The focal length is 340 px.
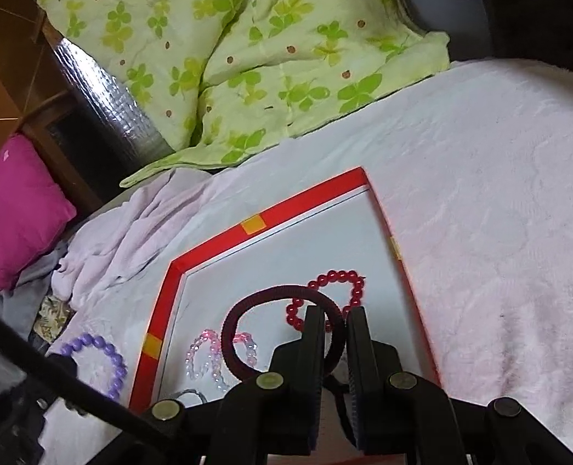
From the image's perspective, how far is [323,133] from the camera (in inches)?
21.46

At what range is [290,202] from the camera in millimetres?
366

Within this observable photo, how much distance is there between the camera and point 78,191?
2.933 ft

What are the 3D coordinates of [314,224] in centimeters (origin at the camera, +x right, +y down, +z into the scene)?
(2.9, -0.9, 35.3)

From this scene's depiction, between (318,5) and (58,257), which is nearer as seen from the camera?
(318,5)

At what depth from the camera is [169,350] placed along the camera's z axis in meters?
0.339

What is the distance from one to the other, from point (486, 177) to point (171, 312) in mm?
370

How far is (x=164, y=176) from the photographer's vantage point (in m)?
0.658

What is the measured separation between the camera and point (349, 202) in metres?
0.347

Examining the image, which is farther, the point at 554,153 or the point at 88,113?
the point at 88,113

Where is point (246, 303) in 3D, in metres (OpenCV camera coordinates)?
(-0.019, 0.032, 0.152)

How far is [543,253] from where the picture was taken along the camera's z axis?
0.635 feet

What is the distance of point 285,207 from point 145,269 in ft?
1.158

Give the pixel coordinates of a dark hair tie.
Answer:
(259, 307)

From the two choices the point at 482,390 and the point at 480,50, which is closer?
the point at 482,390

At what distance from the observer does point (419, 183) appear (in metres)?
0.322

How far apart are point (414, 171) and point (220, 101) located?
24.03 inches

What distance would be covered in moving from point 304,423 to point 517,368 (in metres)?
0.161
